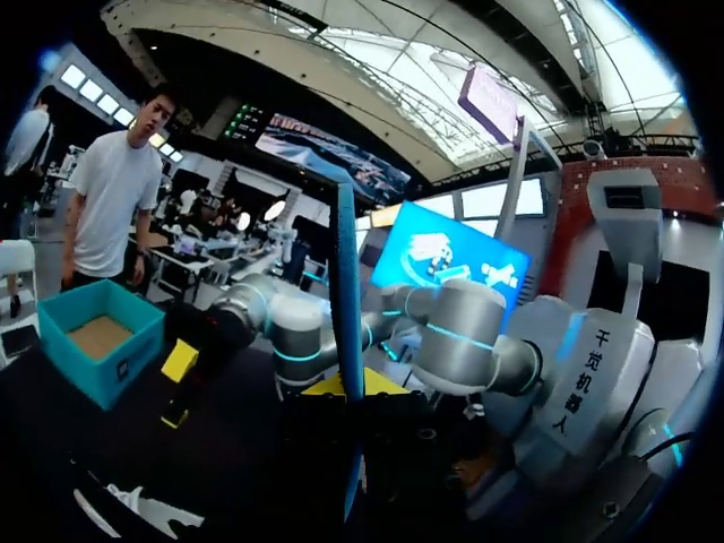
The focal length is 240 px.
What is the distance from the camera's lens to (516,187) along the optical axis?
5.476 ft

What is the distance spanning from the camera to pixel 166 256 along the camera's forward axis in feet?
5.02

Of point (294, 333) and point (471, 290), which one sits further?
point (294, 333)

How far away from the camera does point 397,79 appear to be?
3.81 m

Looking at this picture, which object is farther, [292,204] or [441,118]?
[292,204]

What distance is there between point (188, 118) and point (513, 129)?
802.6 cm

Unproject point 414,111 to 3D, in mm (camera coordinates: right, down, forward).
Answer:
(1264, -3844, 4497)

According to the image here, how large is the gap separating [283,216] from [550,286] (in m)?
6.60

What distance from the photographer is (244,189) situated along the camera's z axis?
6131mm

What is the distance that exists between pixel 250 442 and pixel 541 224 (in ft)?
9.86

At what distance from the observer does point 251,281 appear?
450mm

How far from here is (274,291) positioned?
0.47 meters

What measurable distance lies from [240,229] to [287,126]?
3.22m

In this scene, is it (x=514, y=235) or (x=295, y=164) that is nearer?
(x=514, y=235)

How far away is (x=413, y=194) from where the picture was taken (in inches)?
266.47

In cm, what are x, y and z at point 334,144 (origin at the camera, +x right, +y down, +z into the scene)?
(-73.8, -378.3, 606.3)

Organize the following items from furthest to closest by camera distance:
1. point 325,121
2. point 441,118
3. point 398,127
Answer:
point 325,121 → point 398,127 → point 441,118

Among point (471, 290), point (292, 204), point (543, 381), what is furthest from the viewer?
point (292, 204)

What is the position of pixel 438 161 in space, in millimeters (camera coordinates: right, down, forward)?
(2068, -3061, 5577)

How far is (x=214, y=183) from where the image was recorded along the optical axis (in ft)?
18.93

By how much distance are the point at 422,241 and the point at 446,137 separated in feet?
15.52

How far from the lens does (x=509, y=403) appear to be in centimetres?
41.7

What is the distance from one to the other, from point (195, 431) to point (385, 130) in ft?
21.44
